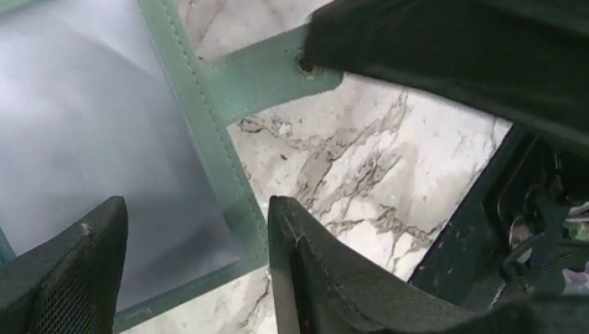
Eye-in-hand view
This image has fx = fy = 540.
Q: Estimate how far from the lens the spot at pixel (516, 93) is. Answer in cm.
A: Close to 12.3 cm.
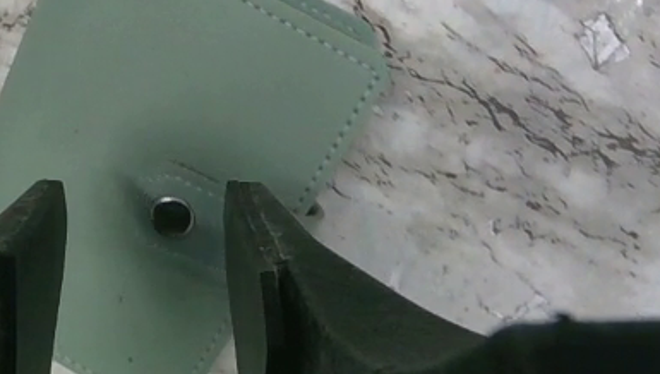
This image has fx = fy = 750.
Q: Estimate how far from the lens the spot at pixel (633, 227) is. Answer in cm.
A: Close to 18.4 cm.
